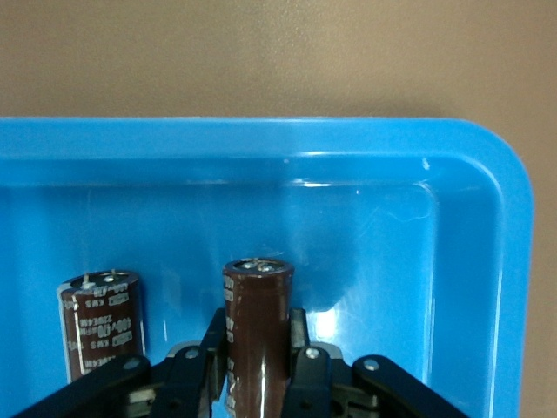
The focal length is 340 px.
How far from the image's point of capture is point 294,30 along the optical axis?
14.7 centimetres

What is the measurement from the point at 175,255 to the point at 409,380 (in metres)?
0.11

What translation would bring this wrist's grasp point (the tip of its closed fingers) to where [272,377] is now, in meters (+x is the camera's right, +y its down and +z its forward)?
(0.007, 0.003, -0.031)

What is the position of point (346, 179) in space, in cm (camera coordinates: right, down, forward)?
(2.9, -1.5, 15.2)

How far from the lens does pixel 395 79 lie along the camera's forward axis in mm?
152

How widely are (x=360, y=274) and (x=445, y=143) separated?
6.9cm

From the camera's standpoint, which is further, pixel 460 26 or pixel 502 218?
pixel 460 26

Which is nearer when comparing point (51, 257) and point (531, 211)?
point (531, 211)

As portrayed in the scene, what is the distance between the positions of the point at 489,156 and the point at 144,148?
0.411ft

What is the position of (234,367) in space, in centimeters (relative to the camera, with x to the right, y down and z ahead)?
(-1.9, 6.2, 13.4)

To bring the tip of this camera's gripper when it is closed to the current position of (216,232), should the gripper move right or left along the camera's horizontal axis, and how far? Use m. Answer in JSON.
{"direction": "left", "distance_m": 0.019}

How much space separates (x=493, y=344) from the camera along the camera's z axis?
136mm

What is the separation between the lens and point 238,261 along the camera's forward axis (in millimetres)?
143

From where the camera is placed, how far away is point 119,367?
0.11m

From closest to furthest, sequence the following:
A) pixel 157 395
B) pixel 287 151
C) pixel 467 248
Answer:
pixel 157 395 → pixel 287 151 → pixel 467 248

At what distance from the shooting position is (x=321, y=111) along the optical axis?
15.1cm

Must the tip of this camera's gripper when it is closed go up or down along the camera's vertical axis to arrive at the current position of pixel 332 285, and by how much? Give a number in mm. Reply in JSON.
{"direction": "up", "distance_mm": 28}

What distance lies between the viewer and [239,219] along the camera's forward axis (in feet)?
0.50

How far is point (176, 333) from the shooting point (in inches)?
6.19

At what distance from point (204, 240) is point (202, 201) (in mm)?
18

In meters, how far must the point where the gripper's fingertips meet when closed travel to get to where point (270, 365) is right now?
0.03

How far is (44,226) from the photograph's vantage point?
0.484ft

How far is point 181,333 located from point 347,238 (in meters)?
0.09

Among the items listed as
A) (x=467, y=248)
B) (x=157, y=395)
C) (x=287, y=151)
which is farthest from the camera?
(x=467, y=248)

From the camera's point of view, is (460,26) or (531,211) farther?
(460,26)

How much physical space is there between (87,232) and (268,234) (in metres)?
0.08

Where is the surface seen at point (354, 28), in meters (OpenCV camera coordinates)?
(0.032, -0.082, 0.148)
